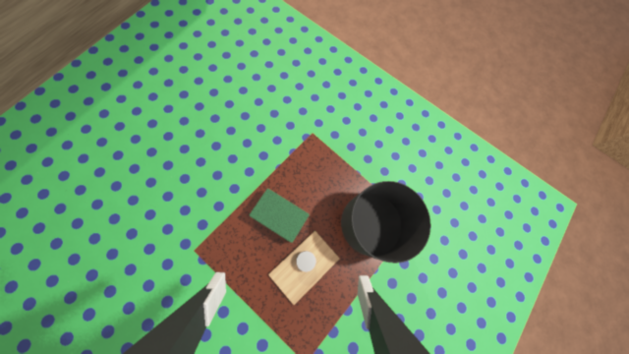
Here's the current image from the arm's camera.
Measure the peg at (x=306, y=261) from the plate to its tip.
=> 17 mm.
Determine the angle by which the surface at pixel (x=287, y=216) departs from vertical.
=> 90°.
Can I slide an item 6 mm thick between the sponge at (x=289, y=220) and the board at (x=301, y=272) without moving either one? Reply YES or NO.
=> YES.
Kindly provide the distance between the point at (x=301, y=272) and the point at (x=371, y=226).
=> 158 mm.
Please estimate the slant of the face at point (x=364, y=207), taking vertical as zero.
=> 90°.
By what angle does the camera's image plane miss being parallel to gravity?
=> 75°.
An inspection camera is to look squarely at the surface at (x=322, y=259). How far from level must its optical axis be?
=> 90°.
